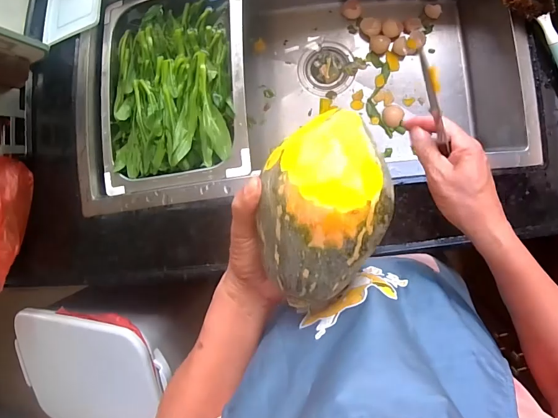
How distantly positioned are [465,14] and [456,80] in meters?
0.152

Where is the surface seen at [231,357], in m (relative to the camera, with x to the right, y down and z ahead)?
(-0.056, 0.151, 0.375)

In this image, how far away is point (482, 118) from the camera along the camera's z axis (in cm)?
69.0

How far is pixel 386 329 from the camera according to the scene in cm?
26.6

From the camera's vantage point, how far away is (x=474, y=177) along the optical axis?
12.68 inches

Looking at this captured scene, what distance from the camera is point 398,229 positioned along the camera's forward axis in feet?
1.669

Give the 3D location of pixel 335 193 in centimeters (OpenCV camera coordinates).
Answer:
(4.2, -1.2, 28.0)

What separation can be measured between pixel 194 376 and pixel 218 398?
3.2cm

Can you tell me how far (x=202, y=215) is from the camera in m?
0.566

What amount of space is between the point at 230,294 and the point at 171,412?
150 millimetres

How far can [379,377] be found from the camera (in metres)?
0.208

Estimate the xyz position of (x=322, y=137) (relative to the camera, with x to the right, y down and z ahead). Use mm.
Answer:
(33, -56, 296)

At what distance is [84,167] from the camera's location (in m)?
0.586

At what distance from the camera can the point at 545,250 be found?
0.631 meters

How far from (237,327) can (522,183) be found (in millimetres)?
441

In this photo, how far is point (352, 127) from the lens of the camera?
0.301 meters
